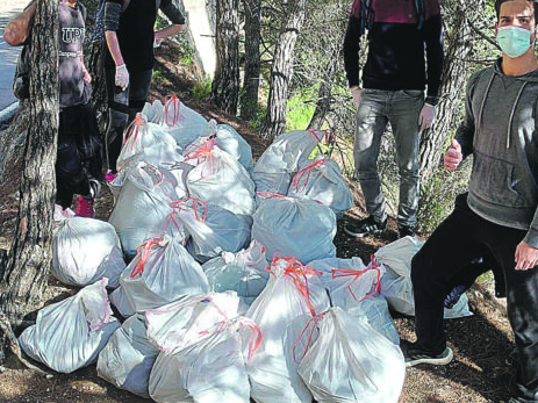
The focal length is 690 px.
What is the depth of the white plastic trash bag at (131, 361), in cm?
306.2
